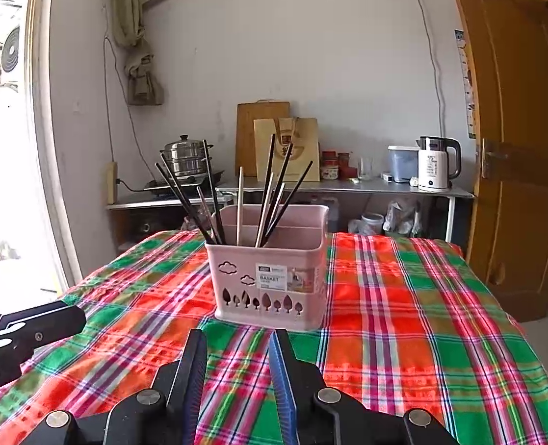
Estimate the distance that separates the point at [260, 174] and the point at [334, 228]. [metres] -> 0.498
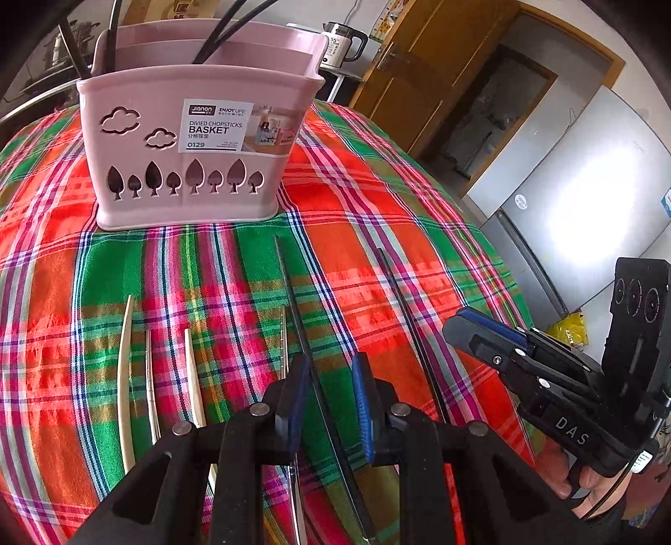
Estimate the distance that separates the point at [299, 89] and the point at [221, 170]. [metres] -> 0.070
